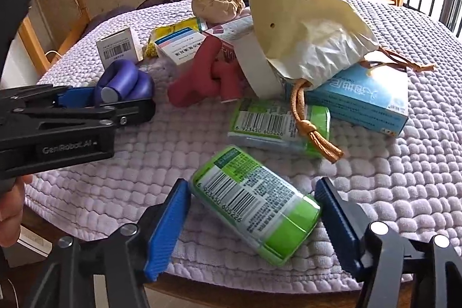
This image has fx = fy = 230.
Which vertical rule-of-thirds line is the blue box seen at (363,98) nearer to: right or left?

Right.

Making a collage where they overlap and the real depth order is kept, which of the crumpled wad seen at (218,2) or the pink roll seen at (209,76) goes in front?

The pink roll.

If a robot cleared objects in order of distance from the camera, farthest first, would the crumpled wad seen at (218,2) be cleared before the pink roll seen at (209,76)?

Yes.

